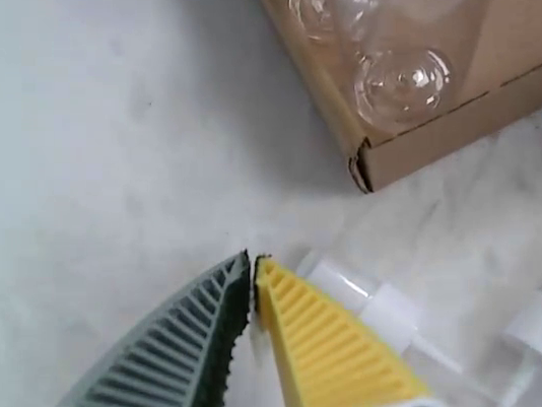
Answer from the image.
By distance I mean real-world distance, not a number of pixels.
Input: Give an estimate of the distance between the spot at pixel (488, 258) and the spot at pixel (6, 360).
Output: around 19.1 cm
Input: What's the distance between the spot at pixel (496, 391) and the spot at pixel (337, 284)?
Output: around 6.0 cm
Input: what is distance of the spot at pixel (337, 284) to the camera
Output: around 16.4 cm
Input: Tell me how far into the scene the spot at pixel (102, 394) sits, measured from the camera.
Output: around 8.3 cm
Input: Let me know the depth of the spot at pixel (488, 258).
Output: around 15.5 cm
